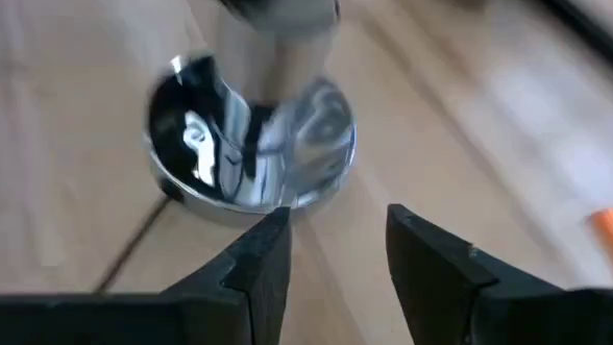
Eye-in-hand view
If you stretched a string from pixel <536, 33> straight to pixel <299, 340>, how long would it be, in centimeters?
Best guess: 32.5 centimeters.
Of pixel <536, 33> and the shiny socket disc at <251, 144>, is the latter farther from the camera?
no
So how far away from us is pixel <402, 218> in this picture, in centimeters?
Depth: 9.5 centimeters.
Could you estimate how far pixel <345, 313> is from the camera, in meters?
Somewhere near 0.138 meters.
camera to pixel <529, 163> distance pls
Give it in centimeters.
It's about 20.9 centimeters away.
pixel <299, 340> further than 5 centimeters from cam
yes
